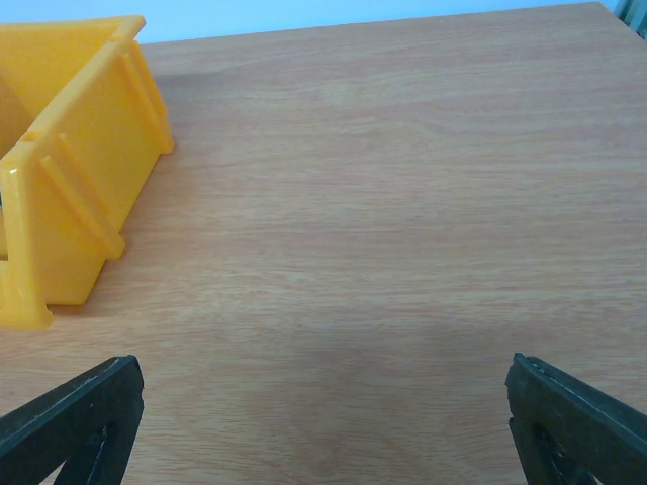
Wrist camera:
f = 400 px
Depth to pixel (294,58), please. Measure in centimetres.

Approximately 35.1 centimetres.

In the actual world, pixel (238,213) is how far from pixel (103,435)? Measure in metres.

Approximately 0.157 metres.

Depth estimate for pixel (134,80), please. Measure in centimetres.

Approximately 22.5 centimetres.

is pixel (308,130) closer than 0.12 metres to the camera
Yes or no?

No.

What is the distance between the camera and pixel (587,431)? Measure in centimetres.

Approximately 6.7 centimetres.

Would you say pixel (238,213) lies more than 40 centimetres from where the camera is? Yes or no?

No.

